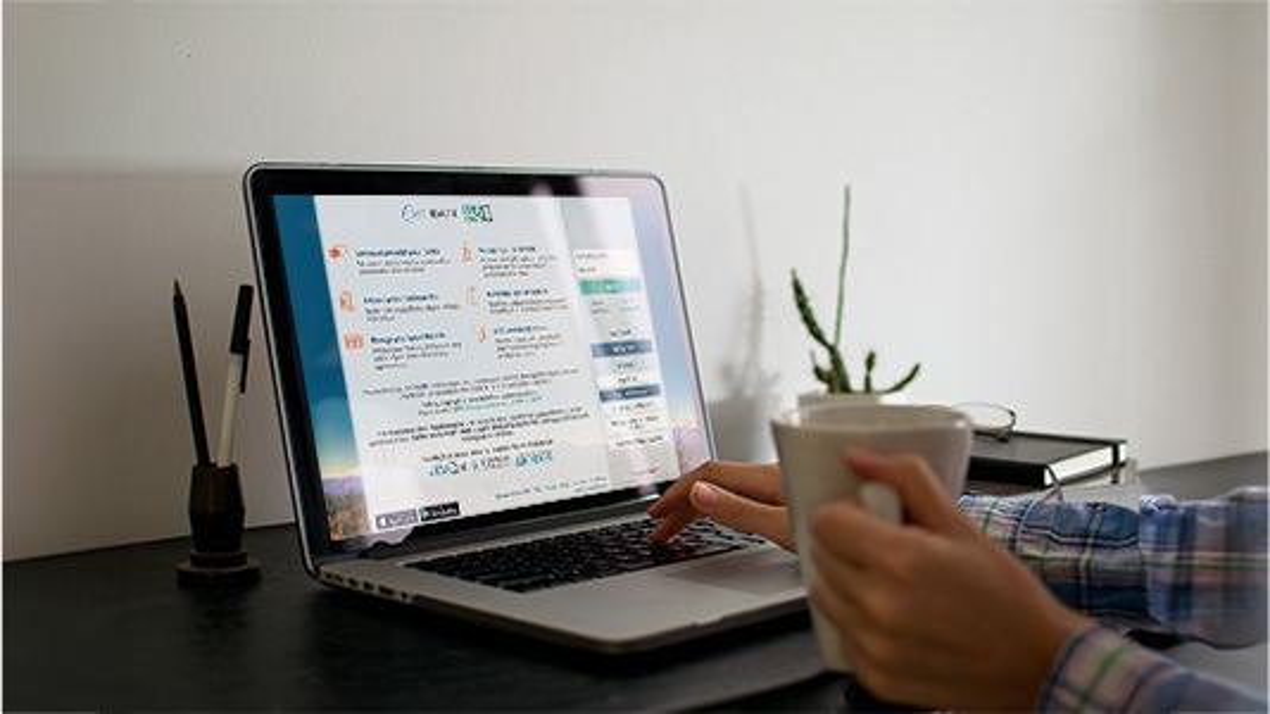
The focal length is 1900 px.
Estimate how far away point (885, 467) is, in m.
0.959
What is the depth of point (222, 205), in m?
1.398
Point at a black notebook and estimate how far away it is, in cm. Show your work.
Pixel: (1042, 458)
Endpoints: (971, 460), (1126, 453)
Span in pixels = √((1126 - 971)² + (460 - 453)²) = 155 px
True span ≈ 12.4 cm
Depth = focal length × true span / span in pixels = 1900 × 12.4 / 155 = 152.0 cm
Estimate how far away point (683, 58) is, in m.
1.630
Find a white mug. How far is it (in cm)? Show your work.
Pixel: (835, 479)
Endpoints: (800, 570), (907, 405)
Span in pixels = √((907 - 800)² + (570 - 405)²) = 197 px
True span ≈ 10.1 cm
Depth = focal length × true span / span in pixels = 1900 × 10.1 / 197 = 97.4 cm
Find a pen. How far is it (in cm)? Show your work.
Pixel: (191, 372)
Endpoints: (174, 282), (205, 465)
Span in pixels = √((205 - 174)² + (465 - 282)²) = 186 px
True span ≈ 12.4 cm
Depth = focal length × true span / span in pixels = 1900 × 12.4 / 186 = 126.7 cm
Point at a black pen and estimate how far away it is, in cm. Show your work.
Pixel: (236, 370)
Endpoints: (224, 465), (246, 286)
Span in pixels = √((246 - 224)² + (465 - 286)²) = 180 px
True span ≈ 12.0 cm
Depth = focal length × true span / span in pixels = 1900 × 12.0 / 180 = 126.7 cm
